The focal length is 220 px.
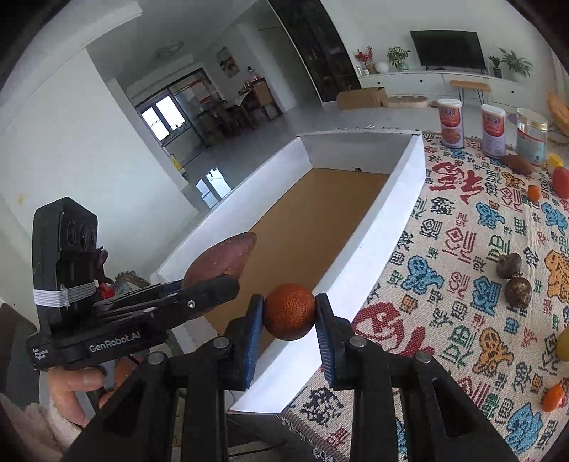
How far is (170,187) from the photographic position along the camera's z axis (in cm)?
172.8

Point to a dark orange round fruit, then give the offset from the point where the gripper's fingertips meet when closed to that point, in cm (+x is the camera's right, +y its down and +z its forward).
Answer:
(289,311), offset (0.0, -0.2, -2.0)

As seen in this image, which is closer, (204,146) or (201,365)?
(201,365)

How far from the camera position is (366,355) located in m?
0.069

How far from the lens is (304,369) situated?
0.212m

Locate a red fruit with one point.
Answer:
(562, 181)

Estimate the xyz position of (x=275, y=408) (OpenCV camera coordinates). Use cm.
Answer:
(-1.3, 18.7, 19.9)

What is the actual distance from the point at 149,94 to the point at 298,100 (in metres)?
3.414

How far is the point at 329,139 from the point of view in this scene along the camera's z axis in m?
0.445

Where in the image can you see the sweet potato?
[222, 258]

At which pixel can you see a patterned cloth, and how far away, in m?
[462, 249], 0.241 m

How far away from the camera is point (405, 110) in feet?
6.036

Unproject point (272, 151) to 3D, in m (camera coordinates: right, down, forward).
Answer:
(-0.183, -1.119, 2.454)

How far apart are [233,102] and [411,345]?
5119 mm

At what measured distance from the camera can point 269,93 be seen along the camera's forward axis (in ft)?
11.474

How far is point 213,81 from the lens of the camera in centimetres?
408.5

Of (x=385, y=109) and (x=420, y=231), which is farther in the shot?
(x=385, y=109)

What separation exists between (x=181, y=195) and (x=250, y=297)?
1.836m

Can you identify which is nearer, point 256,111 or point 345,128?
point 345,128

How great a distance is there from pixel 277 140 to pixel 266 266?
105.77 inches

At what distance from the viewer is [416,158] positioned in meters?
0.293
